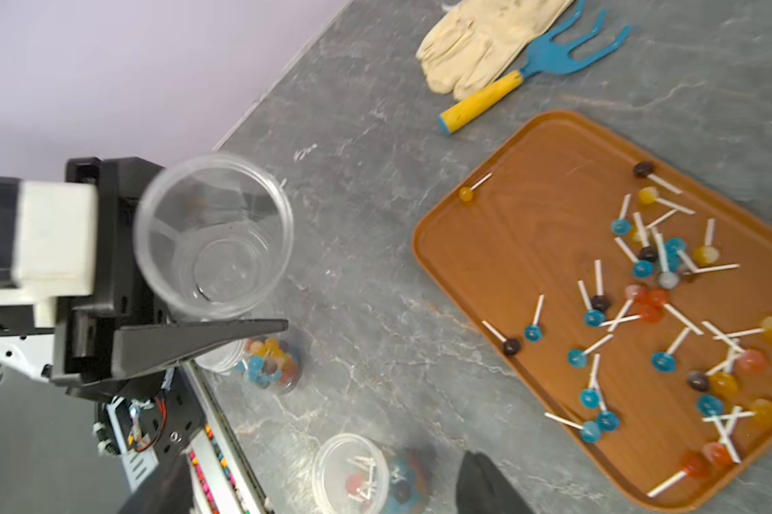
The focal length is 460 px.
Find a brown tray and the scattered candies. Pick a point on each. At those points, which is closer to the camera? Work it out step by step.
Brown tray: pixel (511, 222), depth: about 46.9 cm
Scattered candies: pixel (653, 308), depth: about 37.3 cm
Comparison: 37.3 < 46.9
Closer: scattered candies
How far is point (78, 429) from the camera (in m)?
0.620
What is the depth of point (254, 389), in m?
0.525
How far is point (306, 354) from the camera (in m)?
0.515
